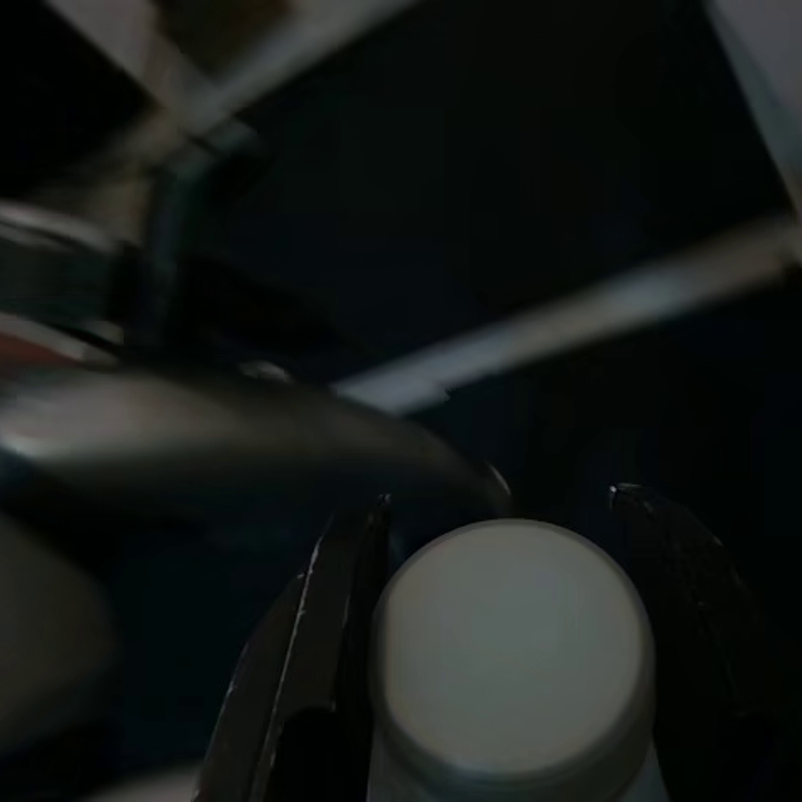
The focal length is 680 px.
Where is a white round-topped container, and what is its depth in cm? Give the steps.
Position in the image: (513, 689)
Edges: (375, 660), (652, 660)
Apparent size = 652 - 375 = 277 px
Real size ~ 3.1 cm
Distance = focal length * real size / apparent size = 680 * 3.1 / 277 = 7.6 cm
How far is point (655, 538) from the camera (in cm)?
9.2
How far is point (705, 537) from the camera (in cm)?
9.2
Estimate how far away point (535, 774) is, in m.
0.07
